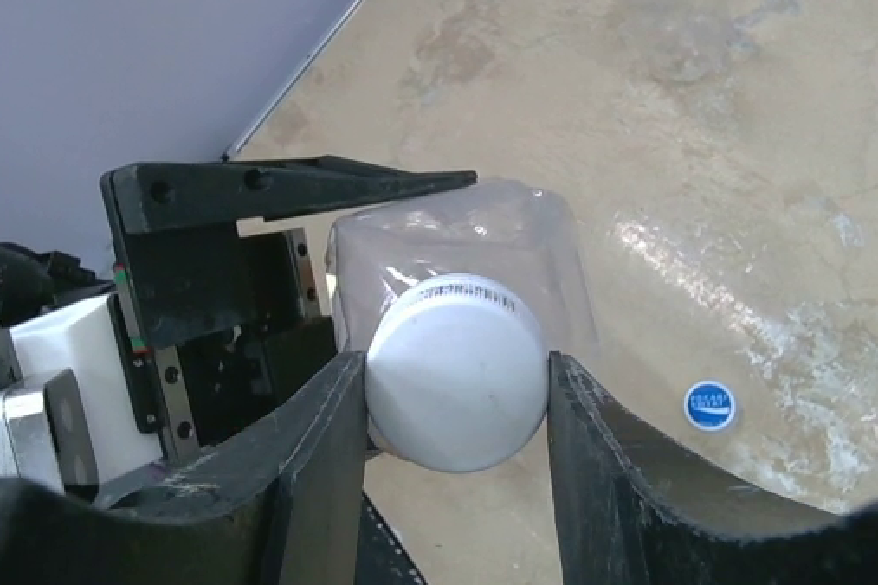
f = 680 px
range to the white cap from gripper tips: 1 cm
